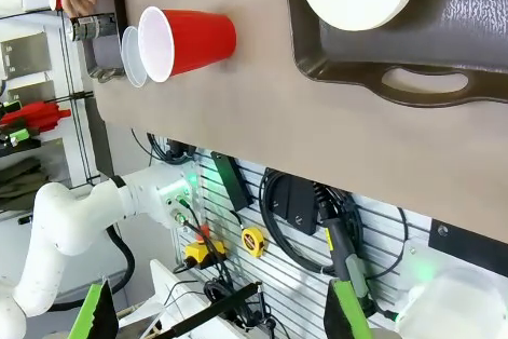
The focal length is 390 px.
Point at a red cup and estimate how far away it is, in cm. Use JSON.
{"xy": [181, 41], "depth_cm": 44.1}
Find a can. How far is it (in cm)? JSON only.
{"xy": [85, 28], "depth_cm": 82.8}
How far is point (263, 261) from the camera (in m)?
0.88
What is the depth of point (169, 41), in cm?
46.8
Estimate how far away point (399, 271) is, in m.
0.56
